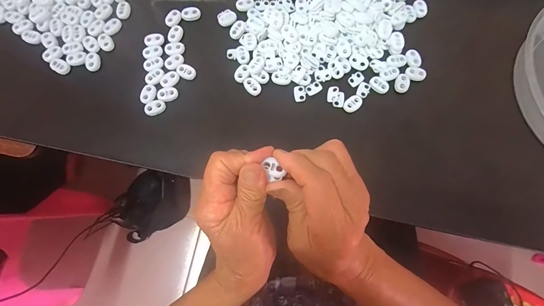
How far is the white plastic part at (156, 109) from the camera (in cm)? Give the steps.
Endpoints: (144, 107), (166, 107)
True size: about 2.4 cm
Apparent size = 166 - 144 = 22 px
Focal length: about 270 px
Distance = focal length * true size / apparent size = 270 * 2.4 / 22 = 29.5 cm
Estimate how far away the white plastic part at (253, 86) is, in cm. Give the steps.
Endpoints: (245, 79), (259, 93)
True size: about 2.3 cm
Apparent size = sqrt((259 - 245)^2 + (93 - 79)^2) = 20 px
Distance = focal length * true size / apparent size = 270 * 2.3 / 20 = 31.1 cm
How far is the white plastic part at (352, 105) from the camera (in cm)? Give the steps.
Endpoints: (344, 110), (361, 97)
True size: about 2.4 cm
Apparent size = sqrt((361 - 344)^2 + (110 - 97)^2) = 21 px
Distance = focal length * true size / apparent size = 270 * 2.4 / 21 = 30.9 cm
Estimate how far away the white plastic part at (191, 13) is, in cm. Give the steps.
Endpoints: (181, 13), (201, 13)
True size: about 2.4 cm
Apparent size = 201 - 181 = 20 px
Distance = focal length * true size / apparent size = 270 * 2.4 / 20 = 32.4 cm
